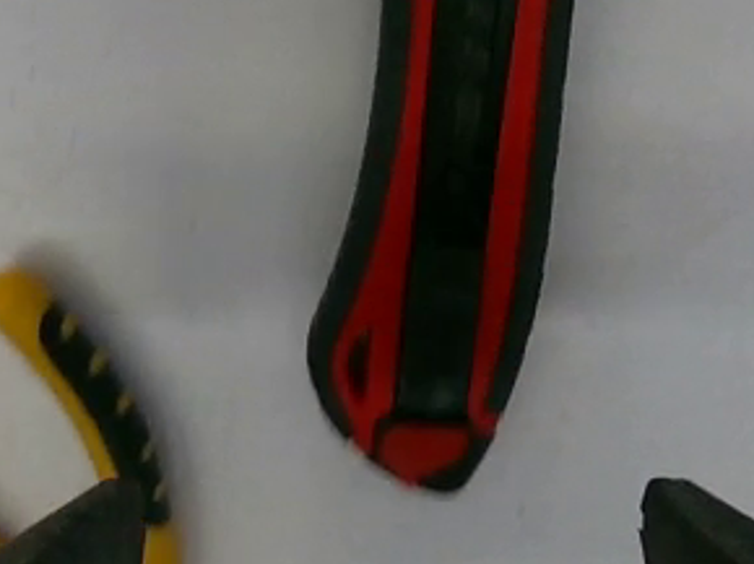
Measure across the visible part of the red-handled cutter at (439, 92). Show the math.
Physical size ≈ 3.1 cm
Endpoints: (374, 83), (560, 109)
Apparent size = sqrt((560 - 374)^2 + (109 - 83)^2) = 188 px
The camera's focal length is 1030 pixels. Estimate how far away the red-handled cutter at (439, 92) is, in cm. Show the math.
Distance = focal length * physical size / apparent size = 1030 * 3.1 / 188 = 17.0 cm
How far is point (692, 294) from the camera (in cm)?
20.1
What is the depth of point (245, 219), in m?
0.193
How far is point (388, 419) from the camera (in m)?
0.193
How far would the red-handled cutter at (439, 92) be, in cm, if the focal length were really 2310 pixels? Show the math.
Distance = focal length * physical size / apparent size = 2310 * 3.1 / 188 = 38.1 cm
